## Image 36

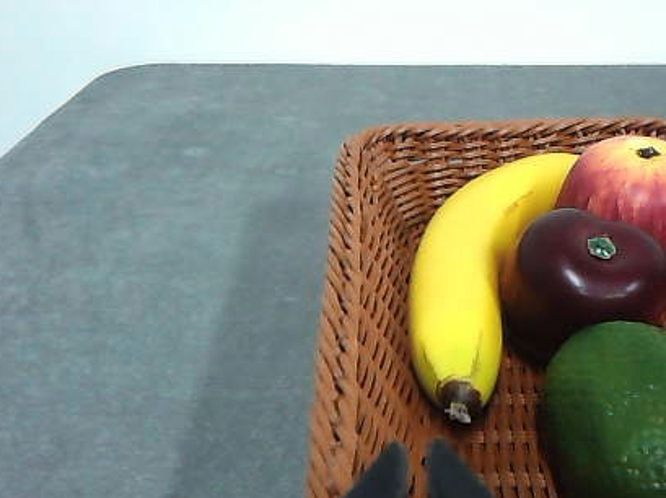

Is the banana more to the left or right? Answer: right
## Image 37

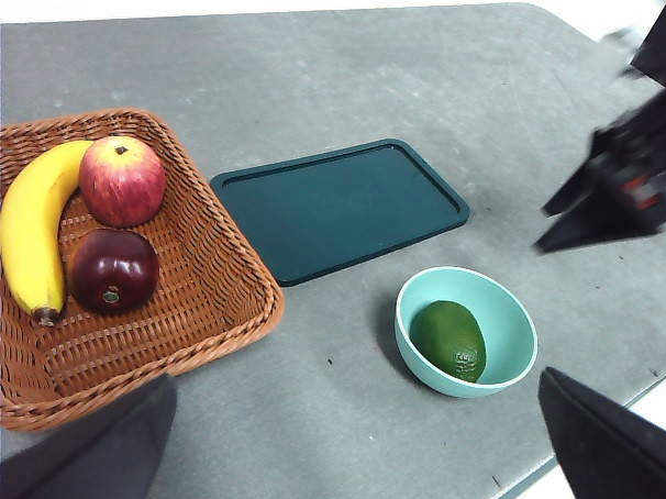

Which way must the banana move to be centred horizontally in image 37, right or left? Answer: right
